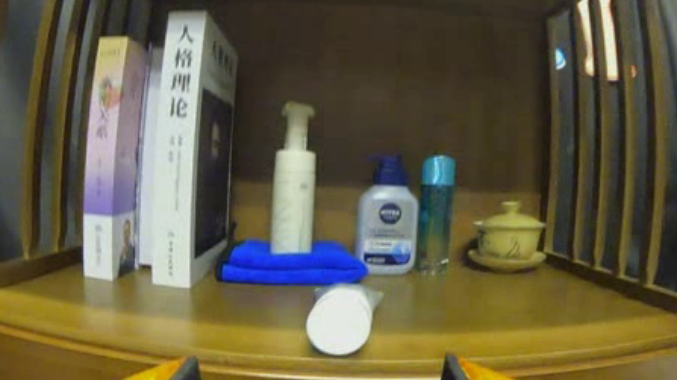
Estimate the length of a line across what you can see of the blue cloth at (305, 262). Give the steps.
Physical size ≈ 12.6 cm
Opposite edges: (226, 261), (362, 264)
Size in the image = √((362 - 226)² + (264 - 261)²) = 136 px
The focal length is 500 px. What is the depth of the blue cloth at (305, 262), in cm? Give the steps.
Distance from the camera = focal length · physical size / size in the image = 500 · 12.6 / 136 = 46.3 cm
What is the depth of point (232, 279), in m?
0.423
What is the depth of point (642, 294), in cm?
35.7
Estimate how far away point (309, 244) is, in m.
0.506
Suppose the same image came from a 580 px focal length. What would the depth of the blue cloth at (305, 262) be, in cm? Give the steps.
Distance from the camera = focal length · physical size / size in the image = 580 · 12.6 / 136 = 53.7 cm
